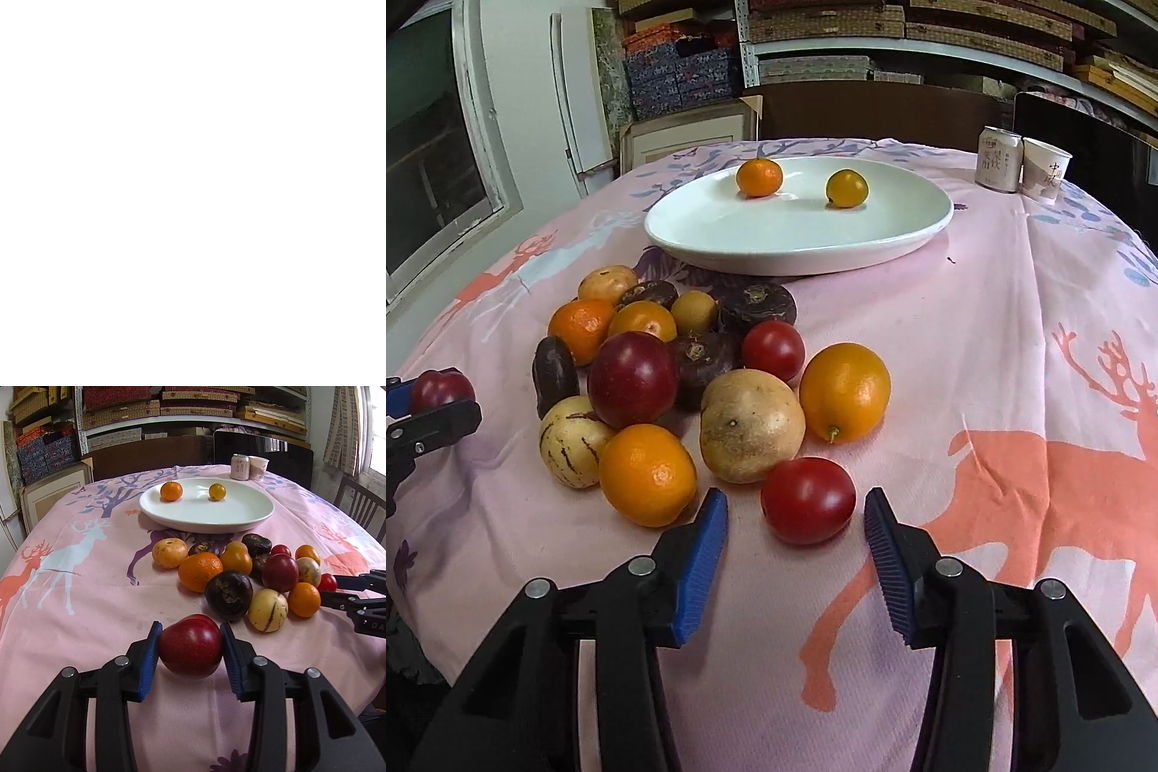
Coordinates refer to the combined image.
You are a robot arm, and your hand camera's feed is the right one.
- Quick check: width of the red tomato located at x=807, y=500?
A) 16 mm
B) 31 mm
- B) 31 mm
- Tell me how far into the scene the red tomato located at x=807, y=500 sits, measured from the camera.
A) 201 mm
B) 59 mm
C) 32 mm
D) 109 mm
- D) 109 mm
